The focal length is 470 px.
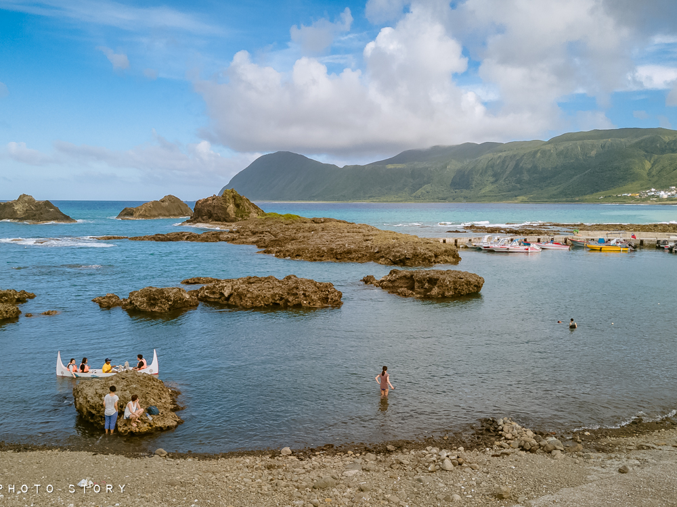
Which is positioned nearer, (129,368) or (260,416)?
(260,416)

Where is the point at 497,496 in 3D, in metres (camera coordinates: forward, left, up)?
(12.42, -4.13, -6.32)

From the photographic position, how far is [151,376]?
776 inches

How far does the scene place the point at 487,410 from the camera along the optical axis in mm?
18966

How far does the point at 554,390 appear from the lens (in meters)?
21.1

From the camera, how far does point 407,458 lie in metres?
14.8

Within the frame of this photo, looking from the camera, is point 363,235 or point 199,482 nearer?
point 199,482

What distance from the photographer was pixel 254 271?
53.8 m

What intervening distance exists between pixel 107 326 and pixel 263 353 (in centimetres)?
1230

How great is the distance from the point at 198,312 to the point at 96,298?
31.6ft

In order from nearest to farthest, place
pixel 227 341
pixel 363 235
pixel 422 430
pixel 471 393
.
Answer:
pixel 422 430, pixel 471 393, pixel 227 341, pixel 363 235

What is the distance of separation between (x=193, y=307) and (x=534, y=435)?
26704 mm

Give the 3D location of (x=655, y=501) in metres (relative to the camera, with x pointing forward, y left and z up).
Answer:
(12.32, -8.06, -6.32)

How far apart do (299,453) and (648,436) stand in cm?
1202

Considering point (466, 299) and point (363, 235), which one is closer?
point (466, 299)

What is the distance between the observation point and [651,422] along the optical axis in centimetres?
1795

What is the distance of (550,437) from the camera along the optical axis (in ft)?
54.2

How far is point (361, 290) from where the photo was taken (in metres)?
43.5

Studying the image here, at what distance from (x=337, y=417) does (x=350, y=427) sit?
0.95 meters

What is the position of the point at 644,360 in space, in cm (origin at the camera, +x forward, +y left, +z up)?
(2507, -1585, -557)

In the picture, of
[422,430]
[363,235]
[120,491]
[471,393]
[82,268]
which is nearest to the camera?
[120,491]

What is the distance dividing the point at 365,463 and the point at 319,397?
233 inches

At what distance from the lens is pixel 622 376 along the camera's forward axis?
22763 millimetres
